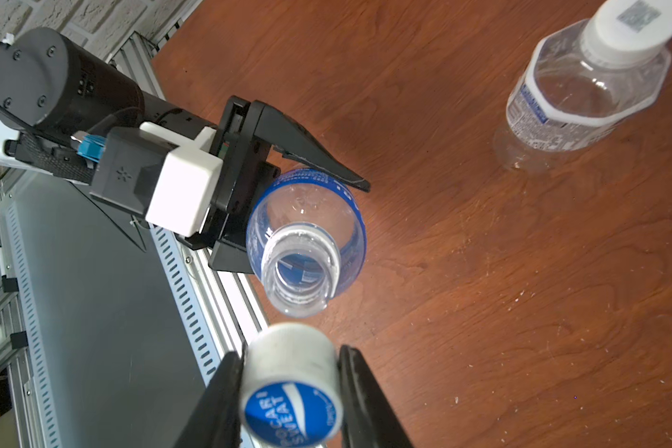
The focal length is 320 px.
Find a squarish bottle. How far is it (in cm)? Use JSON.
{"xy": [594, 76], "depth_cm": 16.8}
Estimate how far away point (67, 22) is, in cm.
56.6
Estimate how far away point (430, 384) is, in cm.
34.3
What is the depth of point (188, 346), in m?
0.480
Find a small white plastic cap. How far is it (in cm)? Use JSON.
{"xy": [629, 31], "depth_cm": 14.5}
